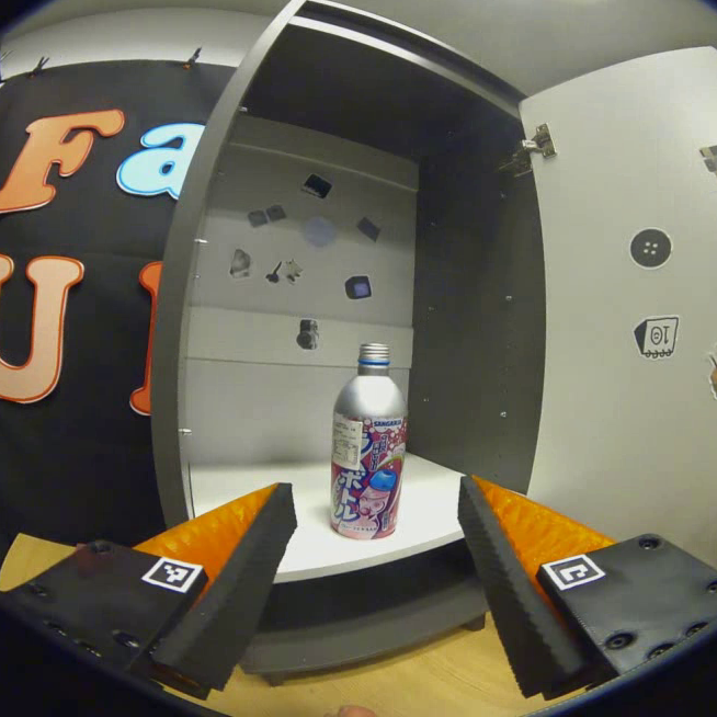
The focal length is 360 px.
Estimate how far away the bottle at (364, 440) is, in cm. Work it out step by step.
True size: about 5.8 cm
Edge pixels: (332, 440), (404, 442)
Size in the image = sqrt((404 - 332)^2 + (442 - 440)^2) = 72 px
Depth = focal length * true size / size in the image = 360 * 5.8 / 72 = 29.0 cm
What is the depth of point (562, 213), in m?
0.34
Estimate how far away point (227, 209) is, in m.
0.44
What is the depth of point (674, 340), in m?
0.23
